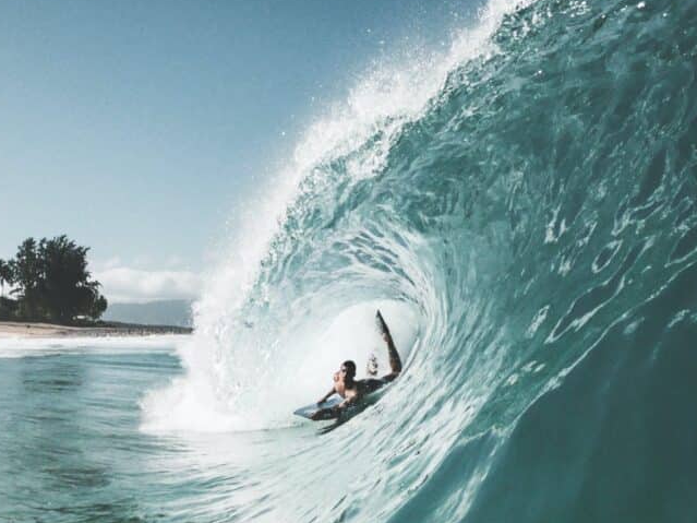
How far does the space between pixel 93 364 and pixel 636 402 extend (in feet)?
88.2

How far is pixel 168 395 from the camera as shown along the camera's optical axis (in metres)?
14.6

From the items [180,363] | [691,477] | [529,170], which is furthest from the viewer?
[180,363]

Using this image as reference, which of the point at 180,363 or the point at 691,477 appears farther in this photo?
the point at 180,363

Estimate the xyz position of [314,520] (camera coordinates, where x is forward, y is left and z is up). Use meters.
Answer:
(3.88, 0.23, -1.77)

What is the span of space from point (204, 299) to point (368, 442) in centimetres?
822

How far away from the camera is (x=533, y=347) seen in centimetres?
414

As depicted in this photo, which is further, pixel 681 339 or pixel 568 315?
pixel 568 315

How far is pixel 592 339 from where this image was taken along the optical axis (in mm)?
3648

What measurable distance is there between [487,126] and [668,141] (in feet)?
7.81

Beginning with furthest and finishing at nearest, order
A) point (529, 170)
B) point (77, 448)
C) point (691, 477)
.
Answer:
point (77, 448) → point (529, 170) → point (691, 477)

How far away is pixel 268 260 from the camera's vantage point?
10.7 meters

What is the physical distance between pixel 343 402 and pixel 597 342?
4818mm

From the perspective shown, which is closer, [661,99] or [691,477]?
[691,477]

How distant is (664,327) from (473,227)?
3472mm

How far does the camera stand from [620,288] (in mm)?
3850

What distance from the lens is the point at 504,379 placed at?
4.07 m

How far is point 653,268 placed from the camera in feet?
12.3

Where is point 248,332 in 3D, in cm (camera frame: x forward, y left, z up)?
(1137, 197, -141)

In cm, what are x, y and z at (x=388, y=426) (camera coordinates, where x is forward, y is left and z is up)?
(548, -39, -158)

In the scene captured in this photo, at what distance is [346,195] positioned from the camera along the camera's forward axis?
29.8 feet

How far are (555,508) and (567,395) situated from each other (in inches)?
32.7

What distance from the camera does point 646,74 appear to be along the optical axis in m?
5.04
